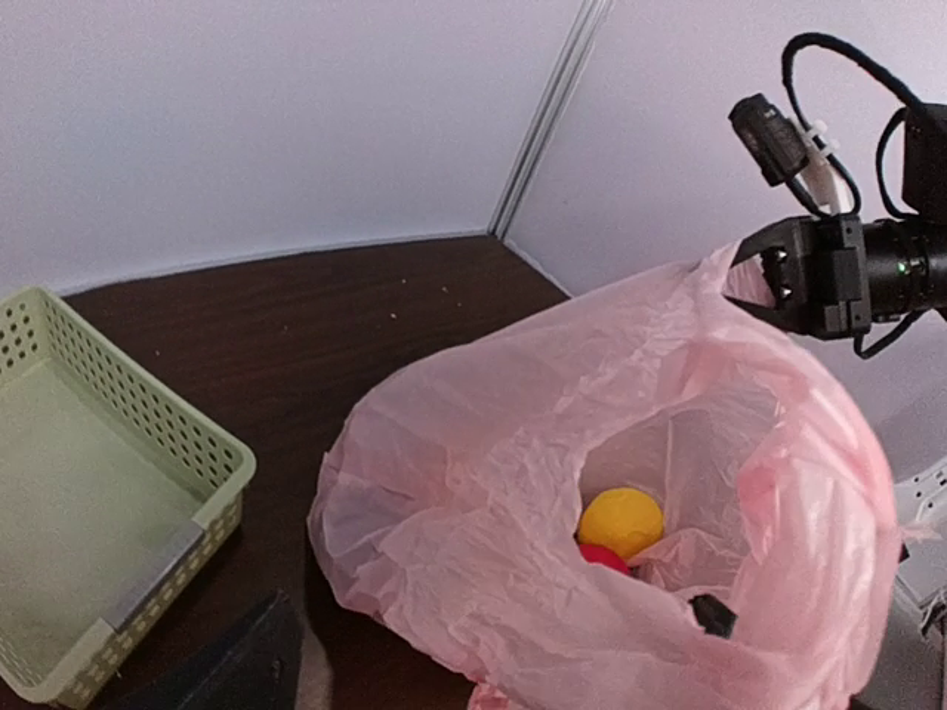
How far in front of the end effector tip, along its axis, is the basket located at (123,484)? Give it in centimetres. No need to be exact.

18 cm

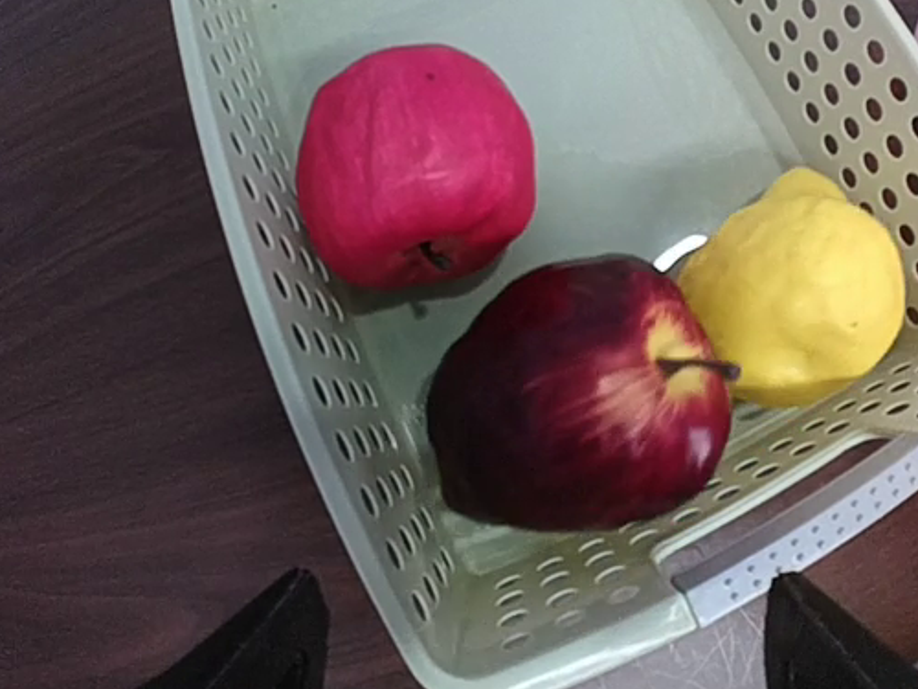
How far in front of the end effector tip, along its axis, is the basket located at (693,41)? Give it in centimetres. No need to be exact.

21 cm

